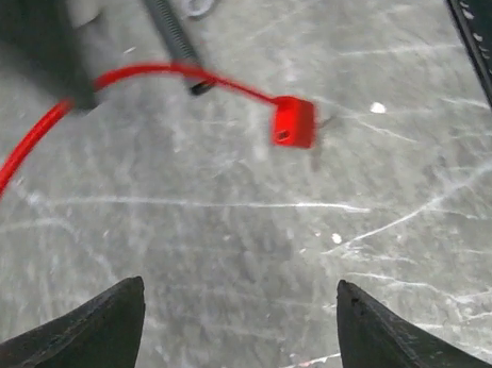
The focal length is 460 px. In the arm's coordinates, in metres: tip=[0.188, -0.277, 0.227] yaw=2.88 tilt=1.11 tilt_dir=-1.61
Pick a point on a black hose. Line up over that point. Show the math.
Black hose: pixel (179, 47)
Spot straight below the gripper: (368, 303)
Gap right in the picture: about -0.154 m
Gap up in the picture: about 0.227 m
Picture right, in the arm's axes = (cos(yaw), sin(yaw)) = (cos(2.88), sin(2.88)) = (-0.966, 0.259)
Picture up, in the arm's axes = (-sin(yaw), cos(yaw)) = (-0.259, -0.966)
Move = gap right * picture right + gap up * picture up = -0.154 * (-0.966, 0.259) + 0.227 * (-0.259, -0.966) = (0.090, -0.259) m
Target = tip + move = (0.188, -0.277) + (0.090, -0.259) = (0.278, -0.536) m
Distance to move = sqrt(0.090^2 + (-0.259)^2) = 0.274 m
Lined up before moving (within 0.02 m)? 0.274 >= 0.02, so no
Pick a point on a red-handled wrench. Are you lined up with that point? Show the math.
Red-handled wrench: pixel (198, 4)
Spot straight below the gripper: (368, 303)
Gap right in the picture: about -0.146 m
Gap up in the picture: about 0.280 m
Picture right, in the arm's axes = (cos(yaw), sin(yaw)) = (cos(2.88), sin(2.88)) = (-0.966, 0.259)
Picture up, in the arm's axes = (-sin(yaw), cos(yaw)) = (-0.259, -0.966)
Move = gap right * picture right + gap up * picture up = -0.146 * (-0.966, 0.259) + 0.280 * (-0.259, -0.966) = (0.069, -0.308) m
Target = tip + move = (0.188, -0.277) + (0.069, -0.308) = (0.257, -0.585) m
Distance to move = sqrt(0.069^2 + (-0.308)^2) = 0.316 m
Lined up (within 0.02 m)? 0.316 >= 0.02, so no
